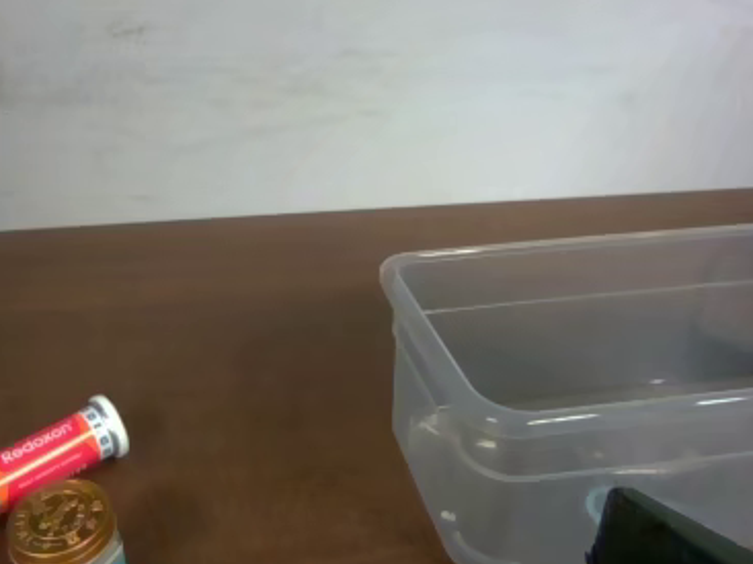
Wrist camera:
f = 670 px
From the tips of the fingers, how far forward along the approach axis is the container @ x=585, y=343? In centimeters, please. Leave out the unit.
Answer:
24.9
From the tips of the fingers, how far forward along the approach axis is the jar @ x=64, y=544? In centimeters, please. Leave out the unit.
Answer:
10.7
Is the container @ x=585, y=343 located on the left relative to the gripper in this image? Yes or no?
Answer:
No.
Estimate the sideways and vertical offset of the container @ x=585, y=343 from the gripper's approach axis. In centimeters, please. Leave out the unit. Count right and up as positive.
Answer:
[17.0, -11.5]
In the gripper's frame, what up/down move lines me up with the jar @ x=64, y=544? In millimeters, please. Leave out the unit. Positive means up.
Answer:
-118
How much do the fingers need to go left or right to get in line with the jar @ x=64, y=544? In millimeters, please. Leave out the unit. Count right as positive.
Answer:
-78
